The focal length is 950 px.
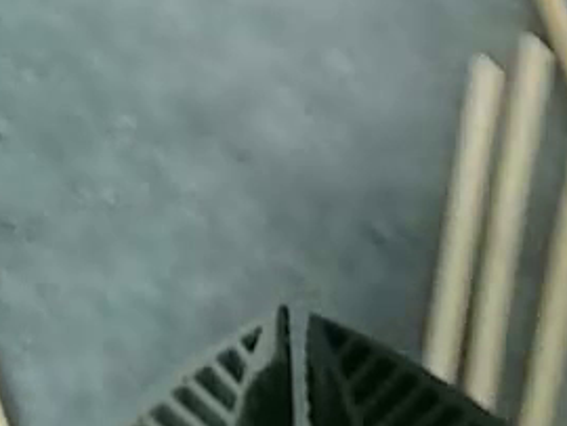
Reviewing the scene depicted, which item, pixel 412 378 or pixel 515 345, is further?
pixel 515 345

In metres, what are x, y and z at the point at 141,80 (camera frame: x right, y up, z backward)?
(-0.030, 0.028, -0.205)

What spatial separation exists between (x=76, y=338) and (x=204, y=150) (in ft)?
0.154

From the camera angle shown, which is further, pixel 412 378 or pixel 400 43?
pixel 400 43

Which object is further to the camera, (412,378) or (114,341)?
(114,341)

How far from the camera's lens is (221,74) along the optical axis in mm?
207

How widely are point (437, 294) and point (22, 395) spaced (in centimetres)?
8.9

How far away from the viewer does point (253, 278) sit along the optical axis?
0.671 feet

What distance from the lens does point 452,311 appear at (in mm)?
209

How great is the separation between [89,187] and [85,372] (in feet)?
0.124

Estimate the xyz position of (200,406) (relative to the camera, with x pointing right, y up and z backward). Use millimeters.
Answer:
(-9, -22, -111)

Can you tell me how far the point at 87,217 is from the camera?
201mm

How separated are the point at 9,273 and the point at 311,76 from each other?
0.248 ft

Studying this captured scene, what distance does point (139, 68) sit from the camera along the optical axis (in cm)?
20.5

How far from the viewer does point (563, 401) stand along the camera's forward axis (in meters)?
0.212

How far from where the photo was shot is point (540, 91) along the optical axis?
21.8 cm

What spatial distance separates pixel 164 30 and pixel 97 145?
2.9cm

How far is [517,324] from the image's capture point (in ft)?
0.697

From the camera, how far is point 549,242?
21.5cm

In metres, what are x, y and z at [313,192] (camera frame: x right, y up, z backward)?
(0.007, 0.005, -0.208)

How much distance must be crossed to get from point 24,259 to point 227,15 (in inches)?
2.64
